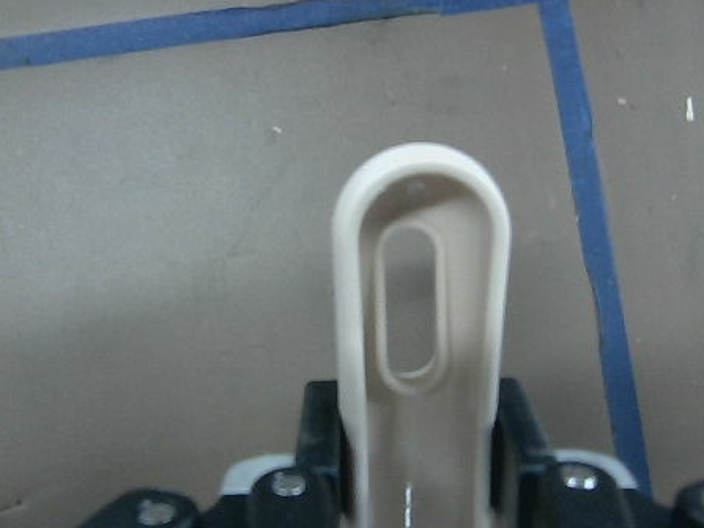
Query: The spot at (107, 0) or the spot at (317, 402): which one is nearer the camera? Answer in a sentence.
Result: Depth-wise, of the spot at (107, 0) and the spot at (317, 402), the nearer is the spot at (317, 402).
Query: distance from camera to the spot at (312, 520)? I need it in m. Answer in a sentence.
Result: The distance between the lens and the spot at (312, 520) is 0.100 meters.
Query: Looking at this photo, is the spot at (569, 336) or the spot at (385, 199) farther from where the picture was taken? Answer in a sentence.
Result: For the spot at (569, 336) versus the spot at (385, 199), the deeper object is the spot at (569, 336).
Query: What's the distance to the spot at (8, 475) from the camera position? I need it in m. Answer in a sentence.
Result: From the look of it, the spot at (8, 475) is 0.228 meters from the camera.
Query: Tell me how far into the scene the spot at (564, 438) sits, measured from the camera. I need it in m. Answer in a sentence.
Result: In camera coordinates, the spot at (564, 438) has a depth of 0.235 meters.
